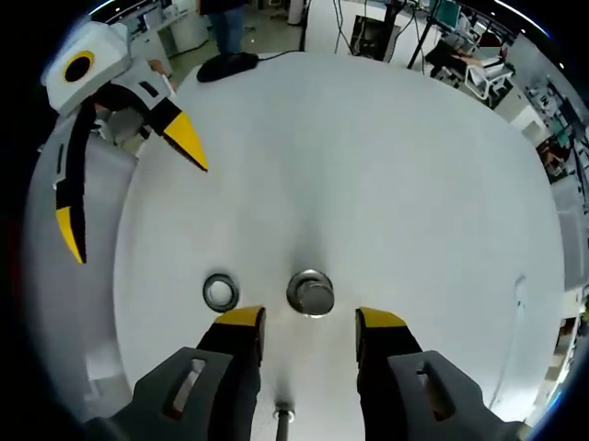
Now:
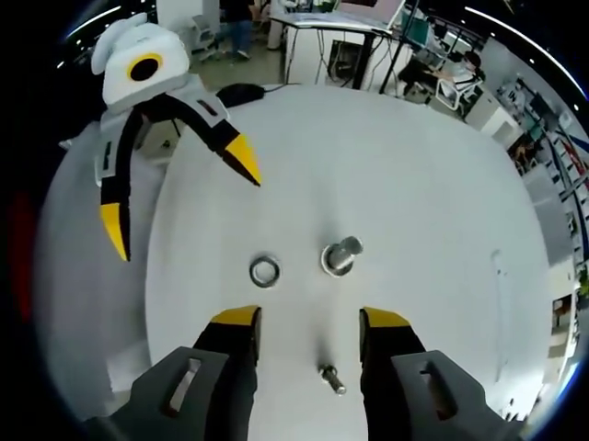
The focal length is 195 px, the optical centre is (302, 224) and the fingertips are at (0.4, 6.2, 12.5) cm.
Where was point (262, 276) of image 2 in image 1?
[217, 301]
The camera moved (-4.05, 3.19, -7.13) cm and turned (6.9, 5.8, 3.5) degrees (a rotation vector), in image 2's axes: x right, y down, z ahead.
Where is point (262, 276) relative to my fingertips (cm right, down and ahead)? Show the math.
In image 1: (217, 301)
Lens distortion: too large to triangulate
Depth by eye ≈ 20.5 cm
Right of the camera ≈ -4.4 cm
Down from the camera ≈ 5.8 cm
From the fingertips = (right, down, depth) - fingertips = (-4.4, 5.8, 20.5) - (0.4, 6.2, 12.5) = (-4.8, -0.4, 8.0) cm
Between the fingers? no
